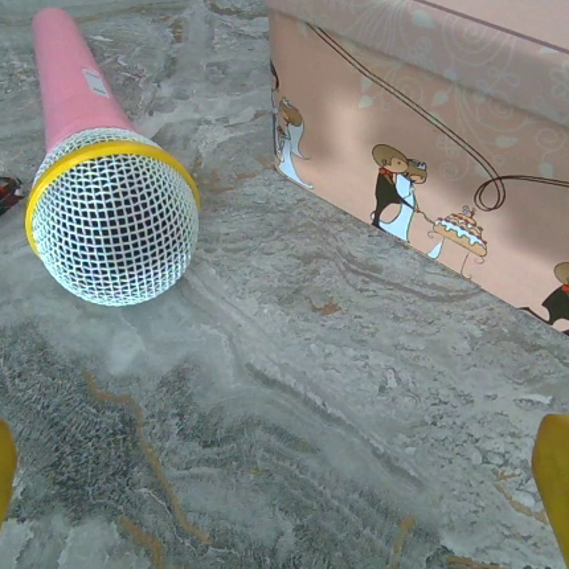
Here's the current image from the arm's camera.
If the camera image were mistakenly flipped horizontally, would the pink microphone at [105, 187] appear to the right or left of the gripper?

right

If you faced the camera, which of your ears, left or right, would be farther from the tin at [469, 107]?

right

If the gripper moved a little to the right in this view, would it get closer to the pink microphone at [105, 187]?

no

If I poke the tin at [469, 107] on its left side, will it slide toward the centre of the photo?

no

